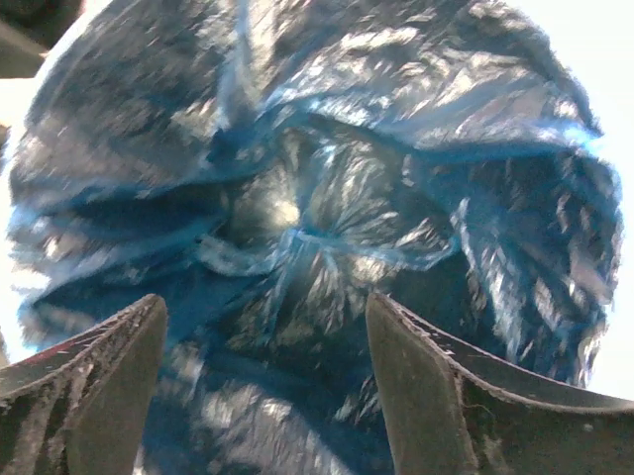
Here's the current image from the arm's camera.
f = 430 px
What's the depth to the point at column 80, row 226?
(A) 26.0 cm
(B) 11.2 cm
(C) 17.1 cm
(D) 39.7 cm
C

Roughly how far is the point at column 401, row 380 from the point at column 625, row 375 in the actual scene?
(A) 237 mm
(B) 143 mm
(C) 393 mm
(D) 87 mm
C

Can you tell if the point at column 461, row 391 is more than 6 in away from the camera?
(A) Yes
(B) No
B

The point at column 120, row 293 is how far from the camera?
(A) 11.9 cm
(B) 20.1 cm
B

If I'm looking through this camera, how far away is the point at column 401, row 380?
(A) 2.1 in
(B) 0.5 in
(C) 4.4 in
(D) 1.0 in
C

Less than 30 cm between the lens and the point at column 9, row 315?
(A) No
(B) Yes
B

